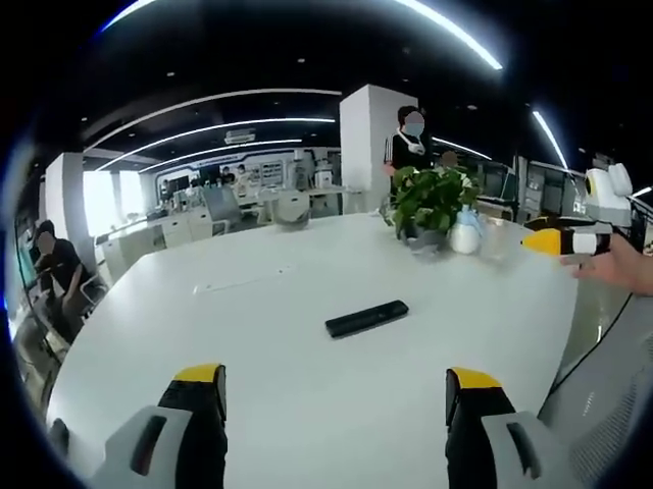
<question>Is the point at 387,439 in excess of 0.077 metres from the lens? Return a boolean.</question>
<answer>True</answer>
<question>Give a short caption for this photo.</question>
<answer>Gripper view of a white table in an office</answer>
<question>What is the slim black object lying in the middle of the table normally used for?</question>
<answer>controlling a device remotely</answer>
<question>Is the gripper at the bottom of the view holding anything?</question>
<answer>No, its two yellow-tipped jaws are apart with nothing held between them.</answer>
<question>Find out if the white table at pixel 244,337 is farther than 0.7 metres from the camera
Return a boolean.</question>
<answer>False</answer>
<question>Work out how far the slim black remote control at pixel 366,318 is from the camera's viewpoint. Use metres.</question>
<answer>0.357</answer>
